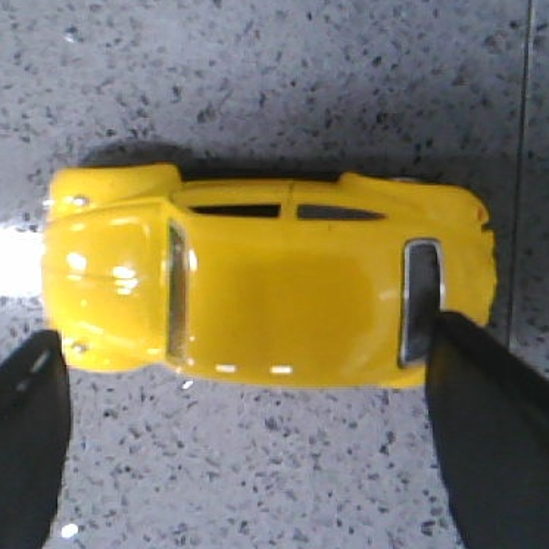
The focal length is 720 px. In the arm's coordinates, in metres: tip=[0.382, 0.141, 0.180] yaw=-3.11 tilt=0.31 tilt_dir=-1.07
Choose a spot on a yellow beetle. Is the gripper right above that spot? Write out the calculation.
Yellow beetle: pixel (240, 280)
Spot straight below the gripper: (281, 317)
Offset right in the image ≈ -0.009 m
Offset up in the image ≈ 0.008 m
Image right, in the arm's axes = (cos(yaw), sin(yaw)) = (cos(-3.11), sin(-3.11)) = (-1.000, -0.032)
Image up, in the arm's axes = (-sin(yaw), cos(yaw)) = (0.032, -1.000)
Move = offset right × image right + offset up × image up = -0.009 × (-1.000, -0.032) + 0.008 × (0.032, -1.000) = (0.009, -0.008) m
Target = tip + move = (0.382, 0.141) + (0.009, -0.008) = (0.391, 0.133) m
Distance to move = √(0.009² + (-0.008)²) = 0.012 m
Lined up (within 0.02 m)? 0.012 < 0.02, so yes
